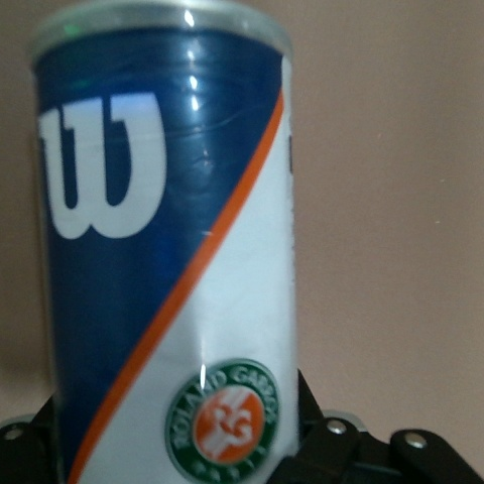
Relative to the jaws and in their own frame, the tennis can at (160, 252) is 0.1 centimetres to the left, 6.6 centimetres up and 6.9 centimetres back.
